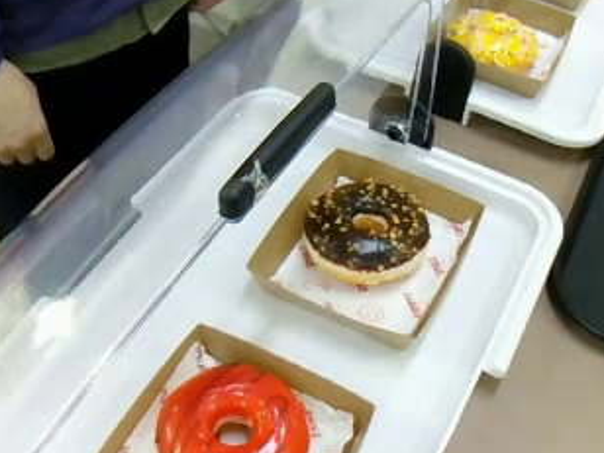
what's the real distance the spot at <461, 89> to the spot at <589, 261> It comes to 20 cm.
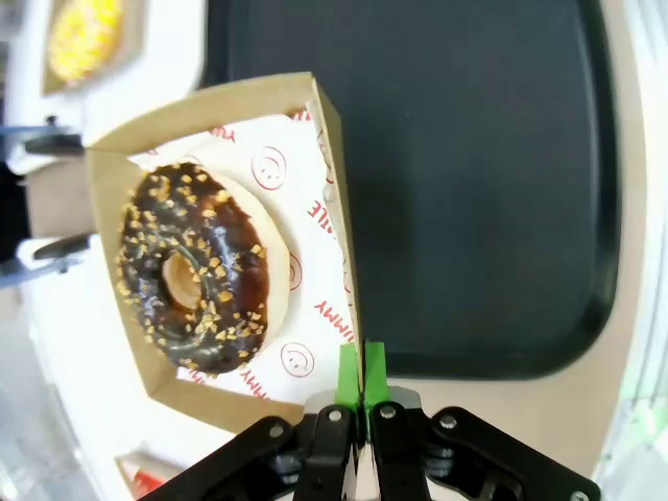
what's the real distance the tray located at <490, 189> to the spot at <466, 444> It comes to 17 cm.
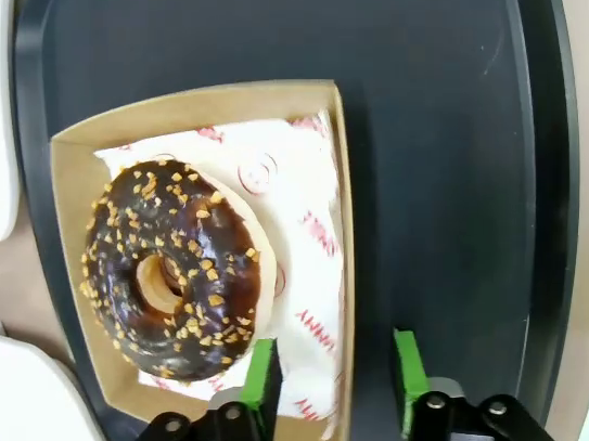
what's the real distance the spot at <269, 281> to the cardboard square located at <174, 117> It comes to 8 cm.
